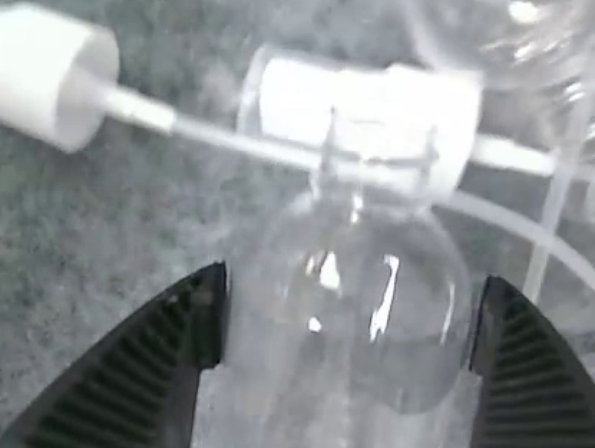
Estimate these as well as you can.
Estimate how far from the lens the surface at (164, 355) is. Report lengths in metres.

around 0.109 metres

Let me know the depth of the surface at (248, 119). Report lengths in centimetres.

around 13.5 centimetres

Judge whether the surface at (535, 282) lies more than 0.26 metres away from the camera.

no

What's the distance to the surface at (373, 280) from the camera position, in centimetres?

around 13.3 centimetres

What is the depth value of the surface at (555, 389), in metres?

around 0.099 metres

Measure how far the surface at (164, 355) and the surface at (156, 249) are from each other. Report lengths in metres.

around 0.040 metres

